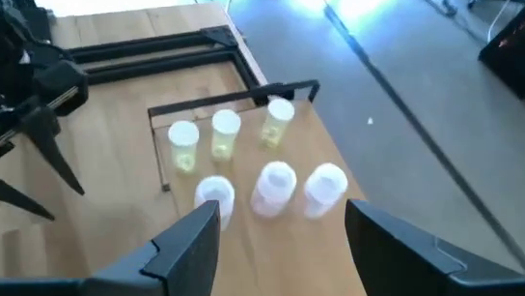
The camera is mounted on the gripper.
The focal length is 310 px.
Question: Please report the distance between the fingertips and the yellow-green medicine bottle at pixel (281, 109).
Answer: ~21.1 cm

